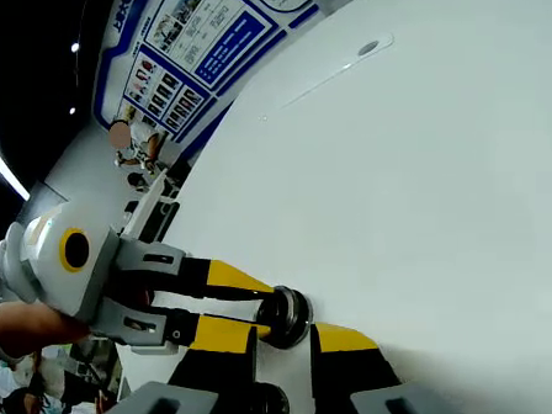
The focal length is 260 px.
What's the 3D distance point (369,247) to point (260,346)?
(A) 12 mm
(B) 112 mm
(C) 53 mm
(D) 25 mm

(B) 112 mm

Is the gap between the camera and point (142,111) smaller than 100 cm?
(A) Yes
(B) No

(B) No

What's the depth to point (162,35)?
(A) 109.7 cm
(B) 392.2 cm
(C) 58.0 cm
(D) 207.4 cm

(D) 207.4 cm

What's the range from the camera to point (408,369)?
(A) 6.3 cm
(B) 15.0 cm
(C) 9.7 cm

(C) 9.7 cm

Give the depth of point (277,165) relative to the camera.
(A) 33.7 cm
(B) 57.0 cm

(A) 33.7 cm

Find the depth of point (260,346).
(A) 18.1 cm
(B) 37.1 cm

(A) 18.1 cm

